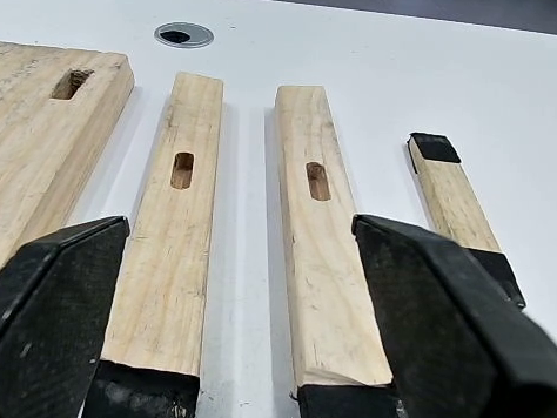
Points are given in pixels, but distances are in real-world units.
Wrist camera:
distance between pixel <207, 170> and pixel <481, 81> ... 31 cm
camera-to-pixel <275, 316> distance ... 16 cm
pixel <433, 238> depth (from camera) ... 8 cm
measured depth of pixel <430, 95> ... 33 cm
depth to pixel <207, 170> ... 19 cm
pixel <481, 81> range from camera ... 36 cm
